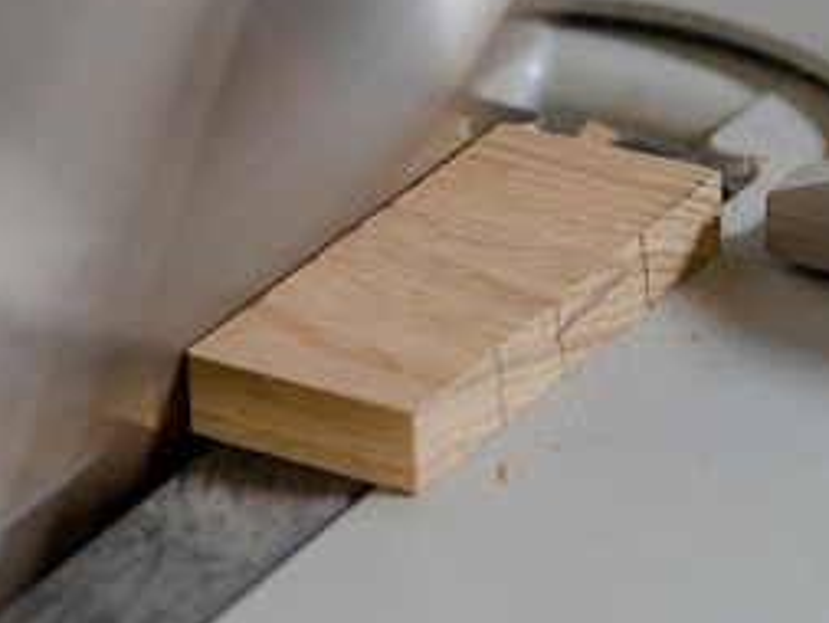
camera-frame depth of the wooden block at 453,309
I'd say 638 millimeters.
